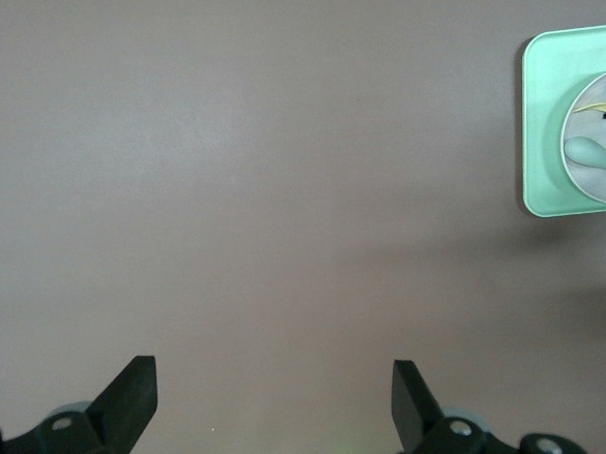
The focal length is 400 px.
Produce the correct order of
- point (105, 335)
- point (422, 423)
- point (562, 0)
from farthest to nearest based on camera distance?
point (105, 335) > point (562, 0) > point (422, 423)

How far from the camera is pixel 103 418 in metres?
0.12

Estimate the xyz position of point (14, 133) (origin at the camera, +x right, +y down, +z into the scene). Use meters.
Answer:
(-0.441, -0.143, 0.606)

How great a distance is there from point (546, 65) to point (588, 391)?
534 mm

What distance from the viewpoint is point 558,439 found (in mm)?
98

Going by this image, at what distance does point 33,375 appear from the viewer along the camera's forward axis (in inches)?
26.53

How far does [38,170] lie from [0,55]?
172mm

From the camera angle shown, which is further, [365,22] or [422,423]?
[365,22]

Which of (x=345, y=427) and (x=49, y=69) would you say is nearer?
(x=49, y=69)

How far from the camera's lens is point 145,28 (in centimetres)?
58.0

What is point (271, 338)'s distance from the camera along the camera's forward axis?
2.160ft

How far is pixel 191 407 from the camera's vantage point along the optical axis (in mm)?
682

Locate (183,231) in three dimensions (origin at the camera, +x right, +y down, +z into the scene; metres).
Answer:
(-0.188, 0.007, 0.630)

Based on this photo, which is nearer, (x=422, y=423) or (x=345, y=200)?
(x=422, y=423)

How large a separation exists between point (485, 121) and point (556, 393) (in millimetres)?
470

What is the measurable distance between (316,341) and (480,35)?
0.53 m

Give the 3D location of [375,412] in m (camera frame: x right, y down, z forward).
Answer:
(0.125, 0.316, 0.679)

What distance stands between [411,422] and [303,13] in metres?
0.58

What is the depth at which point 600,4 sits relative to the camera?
0.57 m

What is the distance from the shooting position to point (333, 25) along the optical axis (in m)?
0.58

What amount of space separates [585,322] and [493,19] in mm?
496

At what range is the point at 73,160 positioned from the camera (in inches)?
24.12

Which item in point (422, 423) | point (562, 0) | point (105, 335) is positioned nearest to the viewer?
point (422, 423)
